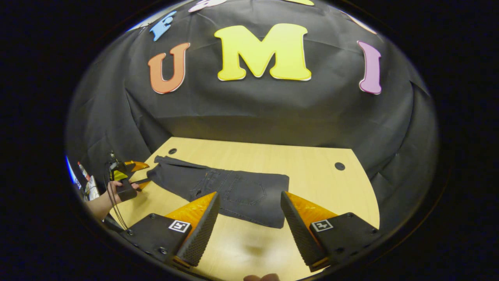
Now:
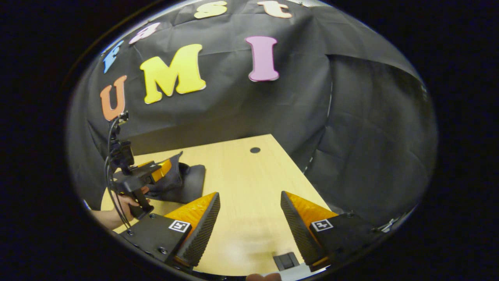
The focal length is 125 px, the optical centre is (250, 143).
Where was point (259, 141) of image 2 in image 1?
[343, 157]
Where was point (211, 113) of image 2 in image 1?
[307, 113]
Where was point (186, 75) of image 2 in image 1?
[286, 57]
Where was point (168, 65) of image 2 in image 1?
[260, 39]
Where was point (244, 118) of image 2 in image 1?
[338, 127]
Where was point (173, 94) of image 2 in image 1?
[264, 76]
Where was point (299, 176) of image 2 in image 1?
[373, 207]
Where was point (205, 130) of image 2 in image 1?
[292, 131]
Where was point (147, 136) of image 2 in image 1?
[211, 121]
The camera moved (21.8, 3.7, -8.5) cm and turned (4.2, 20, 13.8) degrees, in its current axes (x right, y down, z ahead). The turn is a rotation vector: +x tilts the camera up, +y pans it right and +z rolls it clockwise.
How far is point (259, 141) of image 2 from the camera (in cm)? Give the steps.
Same point in image 1: (343, 157)
Lens distortion: too large to triangulate
Depth by eye ≈ 68.7 cm
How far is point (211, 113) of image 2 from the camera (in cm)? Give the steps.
Same point in image 1: (307, 113)
Lens distortion: too large to triangulate
Depth by eye ≈ 56.9 cm
